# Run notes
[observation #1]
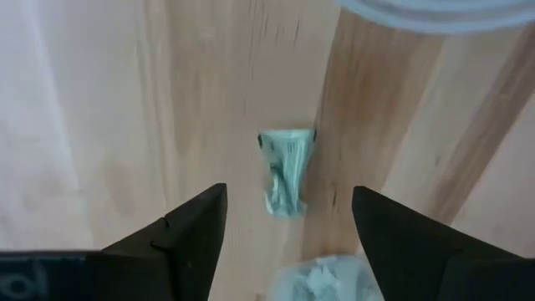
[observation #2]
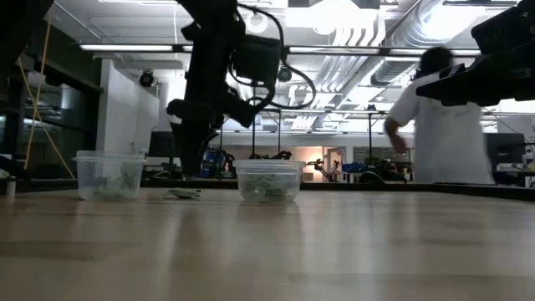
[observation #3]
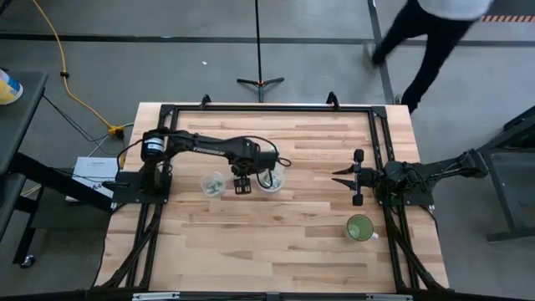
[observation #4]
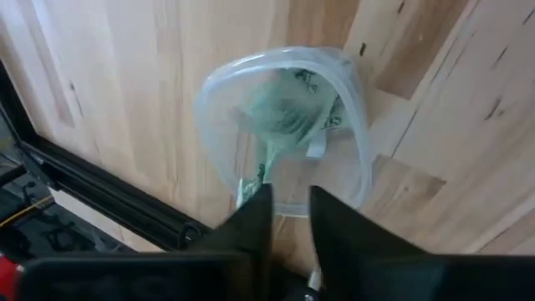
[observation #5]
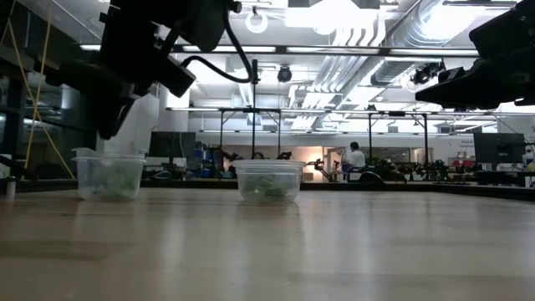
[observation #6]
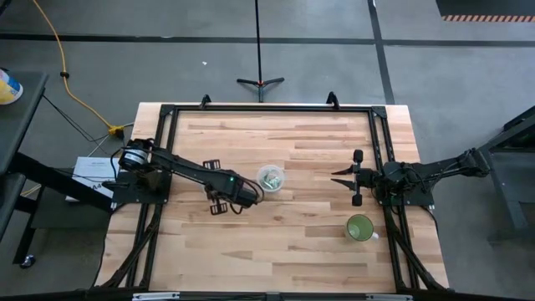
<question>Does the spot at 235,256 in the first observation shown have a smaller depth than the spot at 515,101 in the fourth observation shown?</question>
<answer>No.</answer>
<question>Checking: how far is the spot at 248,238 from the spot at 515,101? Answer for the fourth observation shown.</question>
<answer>Approx. 0.15 m.</answer>
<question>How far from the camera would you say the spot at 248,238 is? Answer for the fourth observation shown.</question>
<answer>Approx. 0.06 m.</answer>
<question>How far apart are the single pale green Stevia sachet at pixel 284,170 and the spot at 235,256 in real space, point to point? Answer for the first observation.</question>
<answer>Approx. 0.08 m.</answer>
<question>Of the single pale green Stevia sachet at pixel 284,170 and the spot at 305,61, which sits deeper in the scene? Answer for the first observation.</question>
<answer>The single pale green Stevia sachet at pixel 284,170.</answer>
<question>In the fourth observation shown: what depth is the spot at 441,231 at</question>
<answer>Approx. 0.19 m.</answer>
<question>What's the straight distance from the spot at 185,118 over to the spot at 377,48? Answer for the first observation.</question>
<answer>Approx. 0.10 m.</answer>
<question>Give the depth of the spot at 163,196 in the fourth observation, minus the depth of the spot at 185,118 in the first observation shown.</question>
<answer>0.18 m.</answer>
